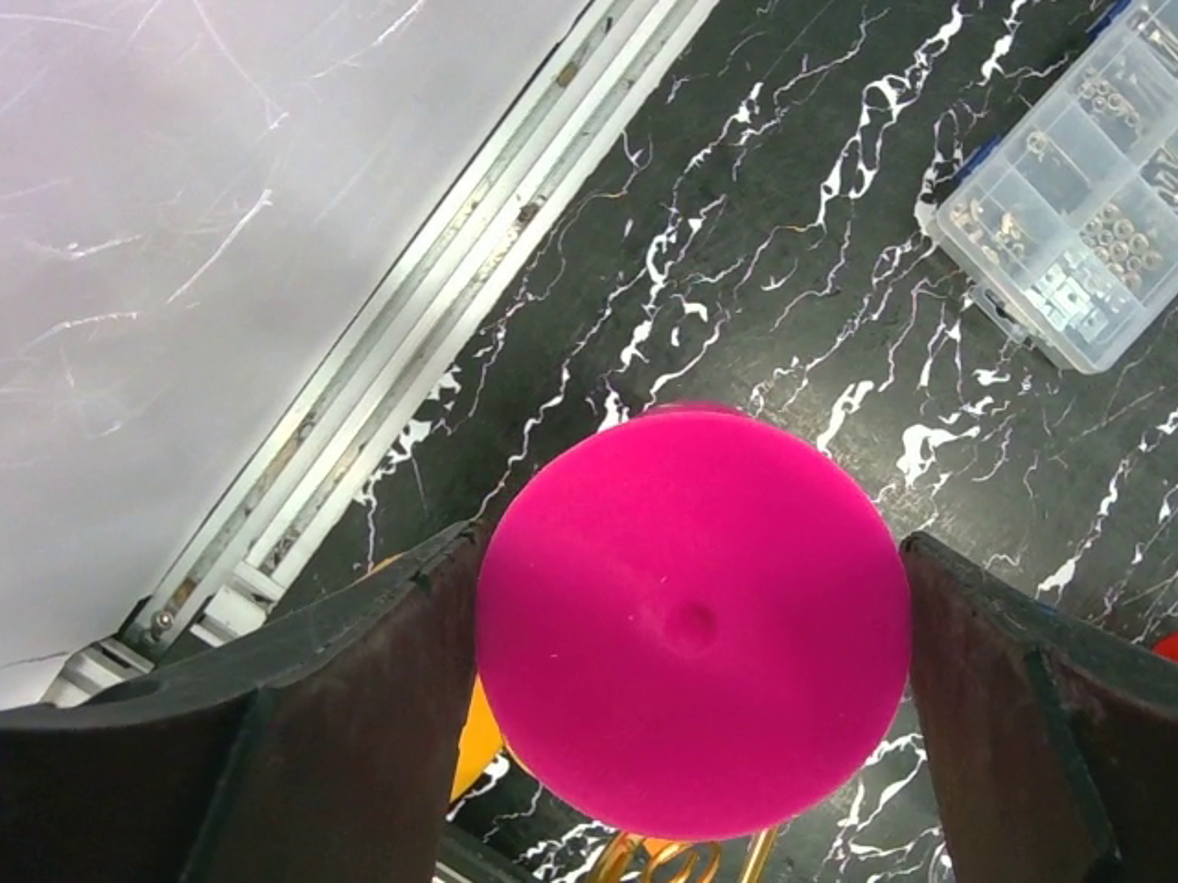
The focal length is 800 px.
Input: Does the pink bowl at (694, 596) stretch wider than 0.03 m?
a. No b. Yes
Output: b. Yes
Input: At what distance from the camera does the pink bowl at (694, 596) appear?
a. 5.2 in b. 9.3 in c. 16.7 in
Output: a. 5.2 in
